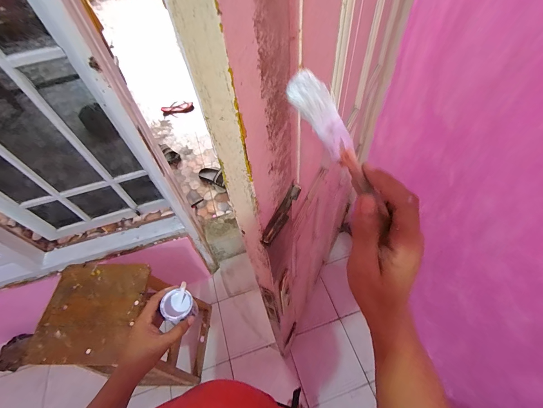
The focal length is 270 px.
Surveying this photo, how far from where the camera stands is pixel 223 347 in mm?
1489

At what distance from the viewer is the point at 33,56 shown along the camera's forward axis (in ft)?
2.312

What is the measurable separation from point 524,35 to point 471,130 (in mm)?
213

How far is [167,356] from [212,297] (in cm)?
50.6

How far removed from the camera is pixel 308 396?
1278 mm

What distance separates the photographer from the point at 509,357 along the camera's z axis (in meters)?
0.804

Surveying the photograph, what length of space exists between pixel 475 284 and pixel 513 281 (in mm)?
153

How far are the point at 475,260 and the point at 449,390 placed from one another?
30.04 inches

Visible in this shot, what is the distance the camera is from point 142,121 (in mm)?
846

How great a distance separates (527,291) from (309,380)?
1.013 metres

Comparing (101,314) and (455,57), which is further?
(101,314)

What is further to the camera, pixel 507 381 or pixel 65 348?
pixel 507 381

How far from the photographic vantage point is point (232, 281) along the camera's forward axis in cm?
163.3

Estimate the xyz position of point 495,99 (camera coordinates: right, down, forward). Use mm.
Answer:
(520, -242, 620)

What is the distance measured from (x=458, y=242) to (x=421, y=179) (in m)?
0.234

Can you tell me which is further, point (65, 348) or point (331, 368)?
point (331, 368)

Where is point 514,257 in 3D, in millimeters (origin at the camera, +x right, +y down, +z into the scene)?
(607, 134, 668)

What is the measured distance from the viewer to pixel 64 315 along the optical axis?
2.875 feet

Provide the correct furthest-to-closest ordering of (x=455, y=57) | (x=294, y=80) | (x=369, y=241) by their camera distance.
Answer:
(x=455, y=57) → (x=369, y=241) → (x=294, y=80)

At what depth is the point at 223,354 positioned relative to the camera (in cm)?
147.1

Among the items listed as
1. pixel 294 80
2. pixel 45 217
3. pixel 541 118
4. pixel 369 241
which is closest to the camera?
pixel 294 80

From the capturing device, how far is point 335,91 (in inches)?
16.76

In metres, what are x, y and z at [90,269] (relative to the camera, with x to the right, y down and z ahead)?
(-0.647, 0.234, 0.953)
